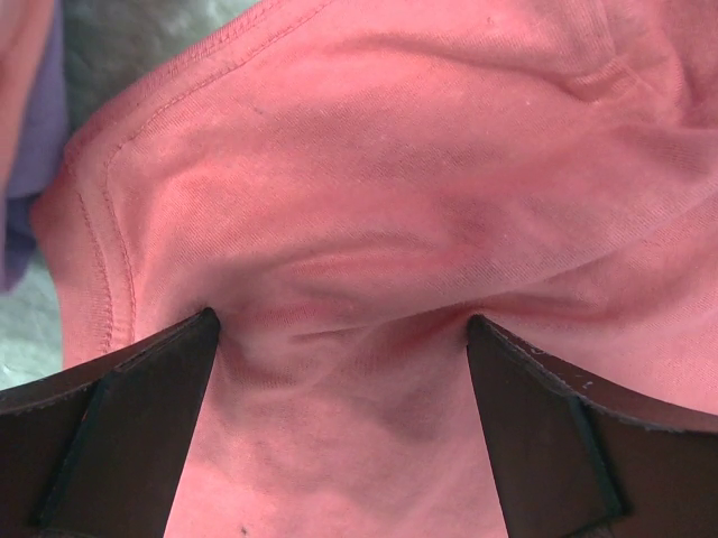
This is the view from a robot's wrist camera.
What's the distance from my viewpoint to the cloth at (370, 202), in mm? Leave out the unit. 137
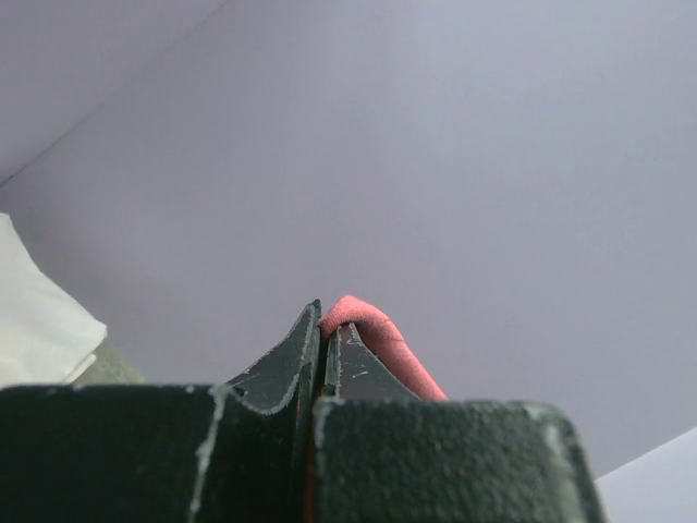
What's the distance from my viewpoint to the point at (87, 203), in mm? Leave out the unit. 706
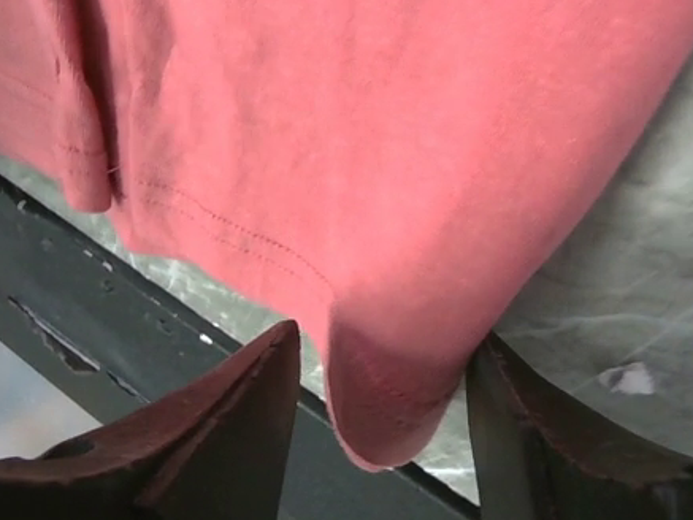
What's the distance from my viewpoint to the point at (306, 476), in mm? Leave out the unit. 228
